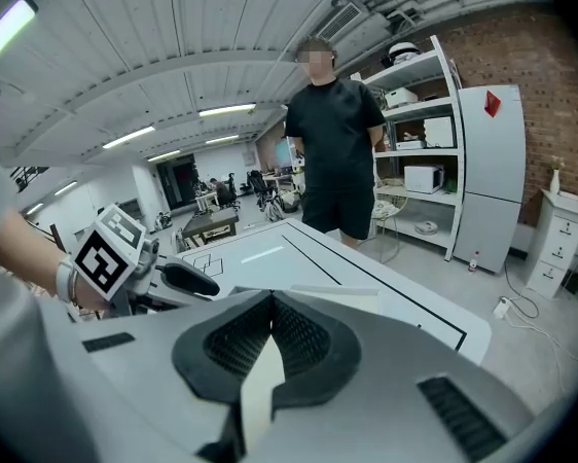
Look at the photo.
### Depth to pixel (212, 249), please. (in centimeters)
Roughly 62.1 cm.

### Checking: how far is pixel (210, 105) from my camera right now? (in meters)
Roughly 2.675 m.

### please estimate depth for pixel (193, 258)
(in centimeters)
Roughly 56.5 cm.

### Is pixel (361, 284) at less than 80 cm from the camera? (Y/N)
Y.

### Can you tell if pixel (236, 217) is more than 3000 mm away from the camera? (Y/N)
N.

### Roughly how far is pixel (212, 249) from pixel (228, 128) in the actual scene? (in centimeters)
Roughly 553.6 cm.

